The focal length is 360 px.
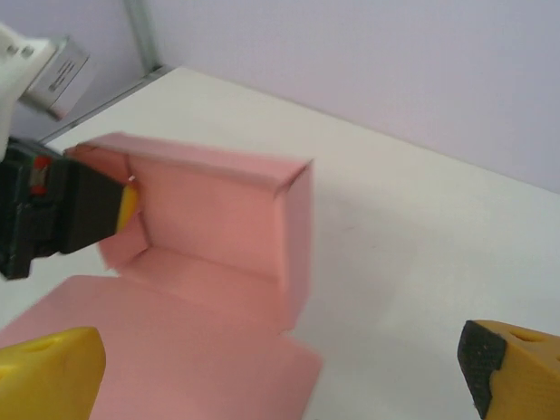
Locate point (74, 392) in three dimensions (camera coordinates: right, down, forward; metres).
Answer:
(-0.048, 0.043, 0.083)

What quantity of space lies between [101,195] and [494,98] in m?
0.51

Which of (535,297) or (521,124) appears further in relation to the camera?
(521,124)

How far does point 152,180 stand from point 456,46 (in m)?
0.45

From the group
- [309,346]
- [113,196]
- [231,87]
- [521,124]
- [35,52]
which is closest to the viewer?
[35,52]

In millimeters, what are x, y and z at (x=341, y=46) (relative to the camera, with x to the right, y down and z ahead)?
(98, -262, 563)

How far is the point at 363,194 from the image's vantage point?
520 millimetres

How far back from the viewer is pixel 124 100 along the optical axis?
692 mm

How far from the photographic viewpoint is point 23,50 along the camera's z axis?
17.6cm

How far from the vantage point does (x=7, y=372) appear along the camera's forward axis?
2.76 inches

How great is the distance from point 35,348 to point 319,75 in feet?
2.02

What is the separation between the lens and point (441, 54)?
0.49 meters

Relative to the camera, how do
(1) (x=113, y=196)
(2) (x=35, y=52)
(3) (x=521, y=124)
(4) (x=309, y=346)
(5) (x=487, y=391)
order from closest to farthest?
(5) (x=487, y=391) < (2) (x=35, y=52) < (1) (x=113, y=196) < (4) (x=309, y=346) < (3) (x=521, y=124)

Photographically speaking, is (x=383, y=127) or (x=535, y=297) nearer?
(x=535, y=297)

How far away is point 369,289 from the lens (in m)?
0.42

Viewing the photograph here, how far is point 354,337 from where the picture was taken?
0.38m

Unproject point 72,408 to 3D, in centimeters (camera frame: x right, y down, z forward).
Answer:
(-4.8, 4.6, 8.2)

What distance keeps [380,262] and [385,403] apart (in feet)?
0.53

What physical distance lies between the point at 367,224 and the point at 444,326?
0.16 metres

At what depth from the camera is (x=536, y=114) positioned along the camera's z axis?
0.46 metres

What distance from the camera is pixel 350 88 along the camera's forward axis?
0.60m

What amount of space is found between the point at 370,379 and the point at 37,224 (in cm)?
31.6

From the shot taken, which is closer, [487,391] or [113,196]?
[487,391]
